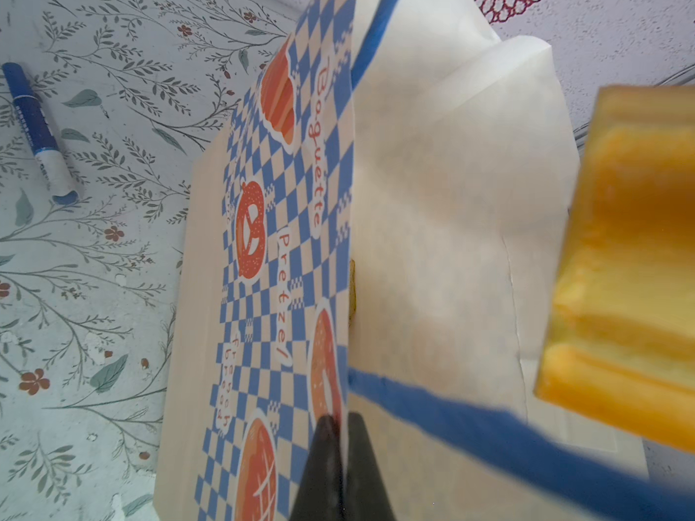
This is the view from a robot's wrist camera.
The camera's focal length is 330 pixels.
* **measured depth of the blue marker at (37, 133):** 28.4 cm.
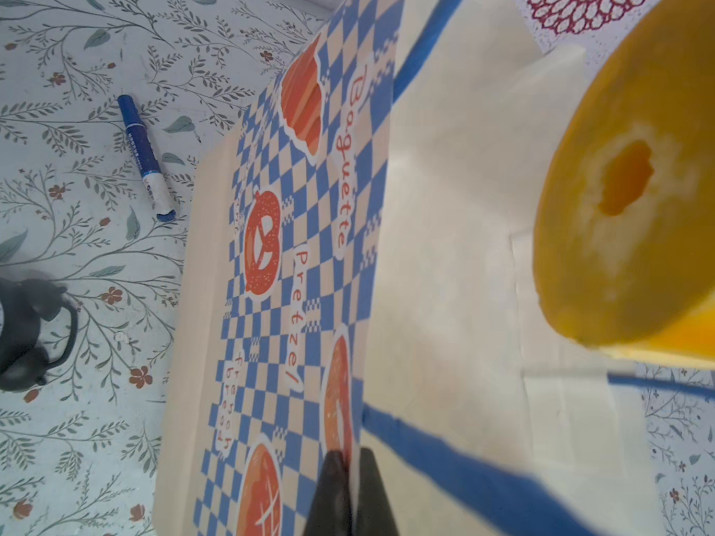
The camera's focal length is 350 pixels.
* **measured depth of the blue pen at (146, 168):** 34.3 cm.
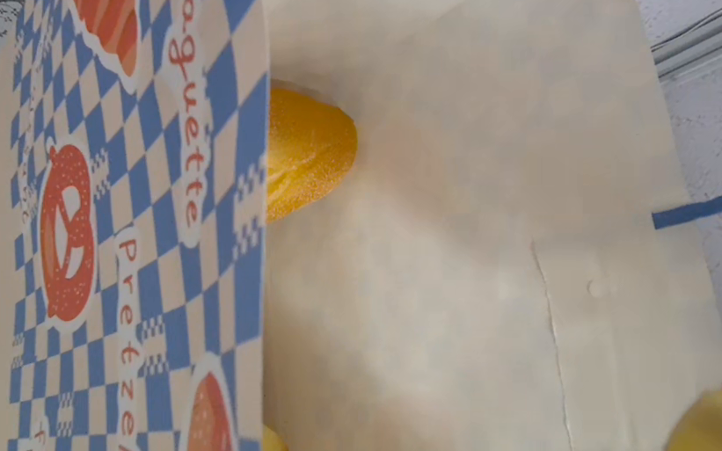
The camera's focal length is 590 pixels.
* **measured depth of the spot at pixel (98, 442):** 12.5 cm.
